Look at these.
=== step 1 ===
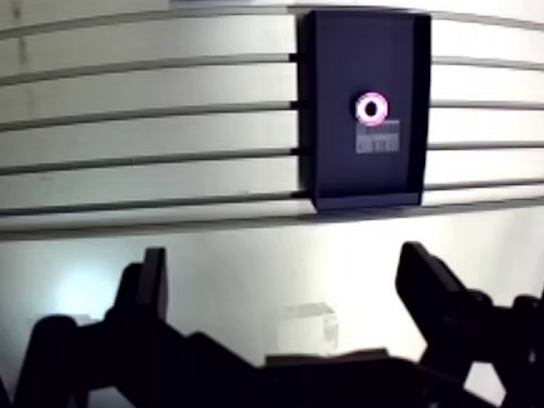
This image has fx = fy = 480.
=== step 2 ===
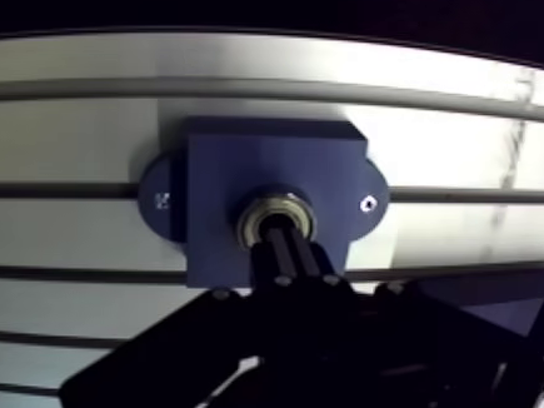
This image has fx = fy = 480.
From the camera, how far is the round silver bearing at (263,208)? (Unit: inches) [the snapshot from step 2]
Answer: 7.7
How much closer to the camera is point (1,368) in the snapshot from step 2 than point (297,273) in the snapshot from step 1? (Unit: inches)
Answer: 11.7
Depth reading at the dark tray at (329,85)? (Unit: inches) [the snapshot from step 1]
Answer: 19.0
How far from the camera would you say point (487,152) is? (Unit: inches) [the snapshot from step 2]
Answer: 9.3
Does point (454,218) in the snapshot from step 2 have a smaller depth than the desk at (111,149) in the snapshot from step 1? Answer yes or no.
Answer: Yes
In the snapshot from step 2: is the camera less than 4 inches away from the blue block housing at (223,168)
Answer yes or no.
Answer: No
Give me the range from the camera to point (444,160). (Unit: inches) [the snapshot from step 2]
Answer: 9.3
